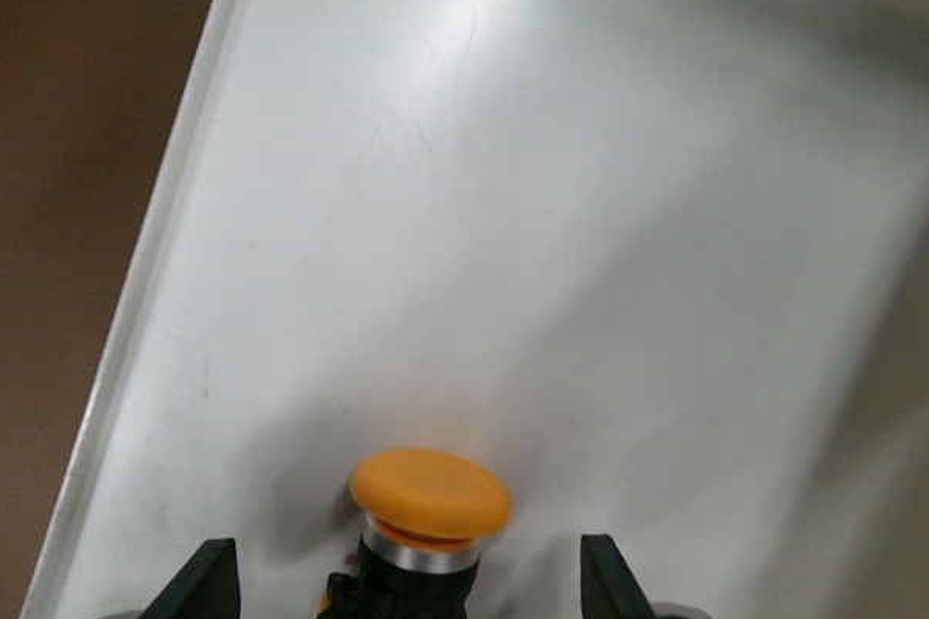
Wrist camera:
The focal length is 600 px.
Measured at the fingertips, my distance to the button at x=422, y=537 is 32mm.
